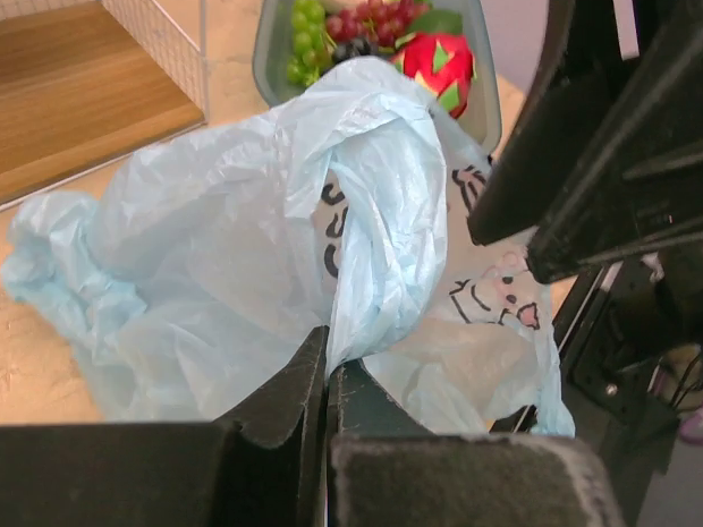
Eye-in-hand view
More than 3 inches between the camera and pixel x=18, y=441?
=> nope
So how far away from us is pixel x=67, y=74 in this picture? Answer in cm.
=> 41.7 centimetres
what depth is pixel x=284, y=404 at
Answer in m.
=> 0.089 metres
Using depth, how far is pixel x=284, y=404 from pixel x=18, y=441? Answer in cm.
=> 5.9 centimetres
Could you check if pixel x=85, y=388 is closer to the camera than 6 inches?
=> nope
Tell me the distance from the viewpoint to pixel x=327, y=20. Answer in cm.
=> 52.1 centimetres
